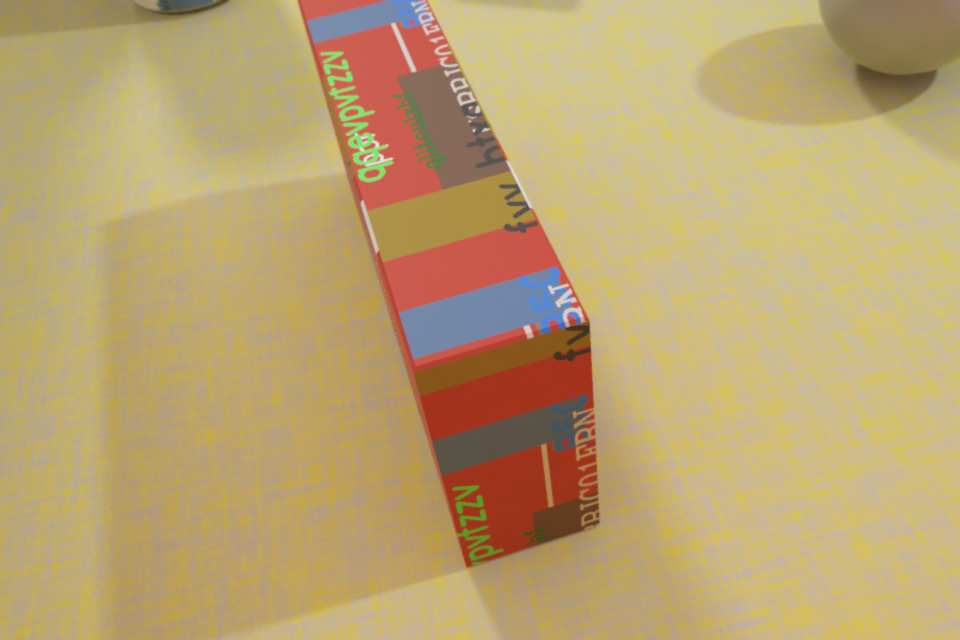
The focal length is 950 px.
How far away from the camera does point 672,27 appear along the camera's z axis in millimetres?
411

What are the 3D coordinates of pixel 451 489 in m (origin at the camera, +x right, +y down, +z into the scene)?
(-0.007, 0.040, 0.222)

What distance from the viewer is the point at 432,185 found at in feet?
0.74

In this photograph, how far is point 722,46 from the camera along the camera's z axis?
1.301 ft

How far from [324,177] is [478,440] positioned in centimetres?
18.8

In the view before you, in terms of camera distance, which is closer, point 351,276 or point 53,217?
point 351,276

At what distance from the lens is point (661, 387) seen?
28.2 centimetres

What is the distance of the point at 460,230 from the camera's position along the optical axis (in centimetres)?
21.5

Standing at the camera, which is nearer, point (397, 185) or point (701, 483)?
point (397, 185)

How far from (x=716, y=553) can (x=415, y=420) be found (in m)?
0.10

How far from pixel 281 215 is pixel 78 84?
0.503 ft

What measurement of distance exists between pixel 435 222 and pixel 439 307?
27 mm

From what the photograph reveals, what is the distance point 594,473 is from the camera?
0.23 m

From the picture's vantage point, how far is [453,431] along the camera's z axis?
20.6 cm

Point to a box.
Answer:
(462,279)

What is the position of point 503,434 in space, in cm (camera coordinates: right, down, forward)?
(0.5, 2.6, 21.2)

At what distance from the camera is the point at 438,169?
9.07 inches

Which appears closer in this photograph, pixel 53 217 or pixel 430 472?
pixel 430 472
